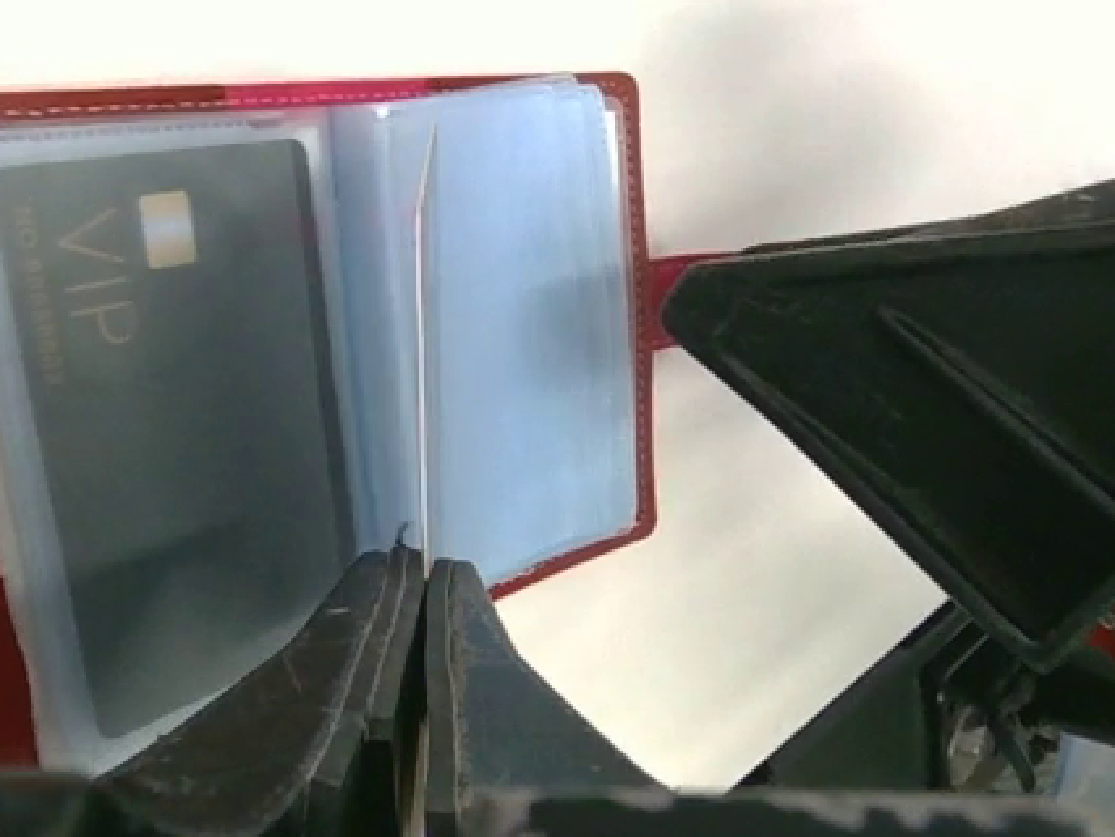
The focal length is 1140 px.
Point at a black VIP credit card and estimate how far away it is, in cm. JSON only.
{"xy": [158, 241], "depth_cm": 17.0}
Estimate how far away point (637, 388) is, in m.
0.252
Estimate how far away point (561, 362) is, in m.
0.231
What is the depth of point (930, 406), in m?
0.173
